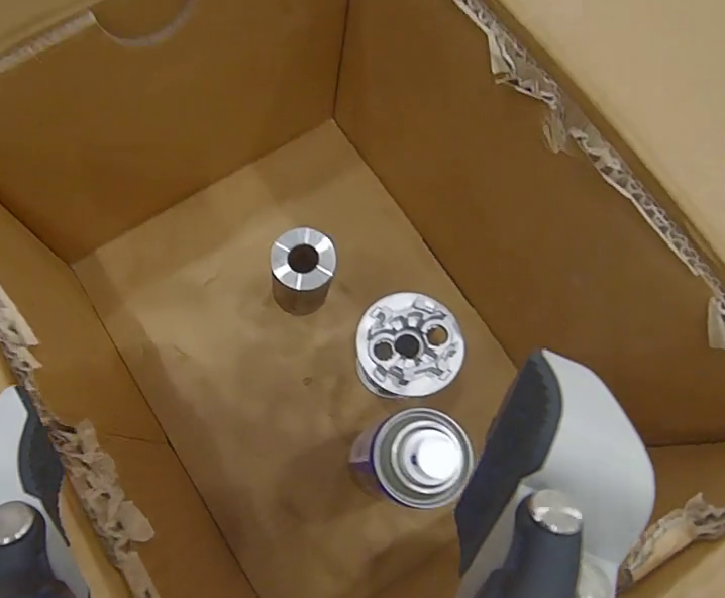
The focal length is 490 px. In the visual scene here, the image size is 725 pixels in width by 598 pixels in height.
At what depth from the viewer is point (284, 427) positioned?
303 millimetres

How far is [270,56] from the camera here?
28.8cm

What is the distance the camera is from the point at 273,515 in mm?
285

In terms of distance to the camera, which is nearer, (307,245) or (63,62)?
(63,62)

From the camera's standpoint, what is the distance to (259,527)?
0.281 m

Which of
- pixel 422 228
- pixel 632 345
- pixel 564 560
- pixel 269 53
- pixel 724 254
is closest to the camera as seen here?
pixel 564 560

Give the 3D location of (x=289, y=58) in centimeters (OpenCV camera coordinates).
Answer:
(-4.6, -14.3, 29.9)

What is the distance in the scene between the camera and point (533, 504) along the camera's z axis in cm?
7.7

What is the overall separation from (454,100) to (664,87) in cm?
8.9

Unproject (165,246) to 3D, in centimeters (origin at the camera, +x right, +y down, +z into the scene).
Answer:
(-14.0, -3.3, 32.9)

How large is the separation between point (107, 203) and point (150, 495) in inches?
7.50

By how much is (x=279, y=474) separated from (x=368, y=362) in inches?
3.71

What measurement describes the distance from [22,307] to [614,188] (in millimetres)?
242

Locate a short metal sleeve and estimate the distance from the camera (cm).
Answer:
(301, 271), 30.2 cm

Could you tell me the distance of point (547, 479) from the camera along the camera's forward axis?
0.267ft

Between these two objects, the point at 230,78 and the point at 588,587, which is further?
the point at 230,78

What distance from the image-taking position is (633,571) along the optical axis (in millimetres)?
167

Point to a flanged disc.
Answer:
(409, 346)

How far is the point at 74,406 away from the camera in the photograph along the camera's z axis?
17.4 cm

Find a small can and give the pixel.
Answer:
(413, 461)
